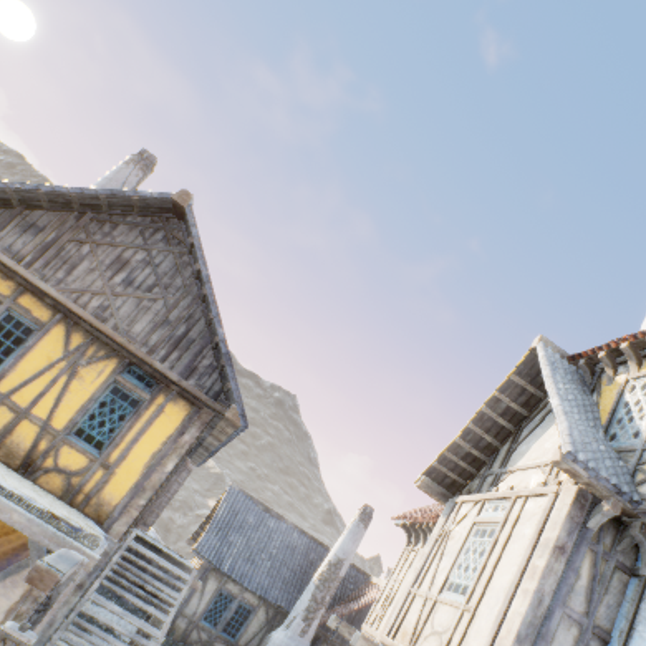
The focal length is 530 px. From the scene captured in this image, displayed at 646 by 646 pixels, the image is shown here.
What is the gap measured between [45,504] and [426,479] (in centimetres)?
682

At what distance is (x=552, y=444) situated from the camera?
332 inches

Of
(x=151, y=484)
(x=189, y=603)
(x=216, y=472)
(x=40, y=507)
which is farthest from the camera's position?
(x=216, y=472)

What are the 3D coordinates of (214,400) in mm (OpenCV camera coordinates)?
(-2095, 1578, 10489)

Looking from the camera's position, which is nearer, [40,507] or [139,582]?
[40,507]

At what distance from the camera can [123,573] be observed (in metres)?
11.4

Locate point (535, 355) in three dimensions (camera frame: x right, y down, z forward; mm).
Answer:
(4061, 655, 9766)

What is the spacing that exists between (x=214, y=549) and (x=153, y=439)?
11794 mm

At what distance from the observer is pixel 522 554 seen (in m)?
6.75

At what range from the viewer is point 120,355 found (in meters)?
10.5

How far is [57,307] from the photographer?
34.3 ft

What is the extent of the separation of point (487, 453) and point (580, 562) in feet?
13.5

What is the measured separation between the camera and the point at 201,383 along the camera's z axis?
1048 cm

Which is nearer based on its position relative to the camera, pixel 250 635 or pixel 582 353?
pixel 582 353

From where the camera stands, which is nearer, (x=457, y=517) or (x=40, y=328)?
(x=457, y=517)

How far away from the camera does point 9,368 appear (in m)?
9.91

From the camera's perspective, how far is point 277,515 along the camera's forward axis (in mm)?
22934

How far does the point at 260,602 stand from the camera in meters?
19.8

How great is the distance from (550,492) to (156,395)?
24.0ft

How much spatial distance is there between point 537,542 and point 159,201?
29.6 feet

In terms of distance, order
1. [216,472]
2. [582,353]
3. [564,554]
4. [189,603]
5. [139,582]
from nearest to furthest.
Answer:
[564,554]
[582,353]
[139,582]
[189,603]
[216,472]

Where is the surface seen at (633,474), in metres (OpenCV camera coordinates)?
(4.21, 2.07, 6.67)

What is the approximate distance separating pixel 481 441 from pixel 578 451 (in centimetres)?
396
